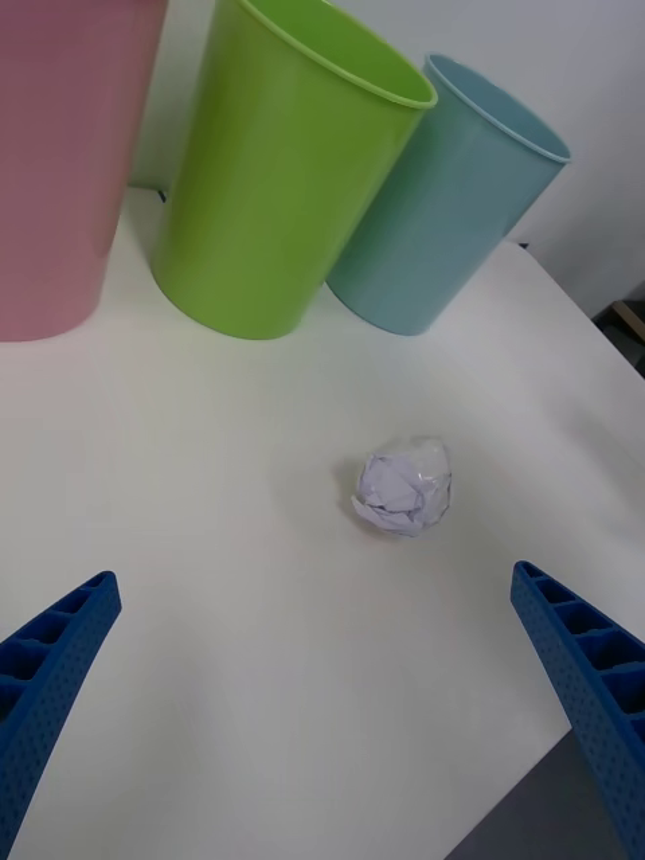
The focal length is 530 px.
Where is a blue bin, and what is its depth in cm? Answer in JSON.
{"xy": [436, 203], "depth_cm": 47.9}
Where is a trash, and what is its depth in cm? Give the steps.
Pixel: (401, 487)
Edge pixels: (394, 532), (412, 438)
Apparent span = √((412 - 394)² + (532 - 438)²) = 96 px
Real span ≈ 6.9 cm
Depth = focal length × real span / apparent span = 530 × 6.9 / 96 = 38.1 cm
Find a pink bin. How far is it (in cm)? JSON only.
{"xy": [61, 163], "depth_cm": 28.5}
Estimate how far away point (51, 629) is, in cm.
12.9
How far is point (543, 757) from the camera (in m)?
0.352
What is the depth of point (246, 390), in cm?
44.0
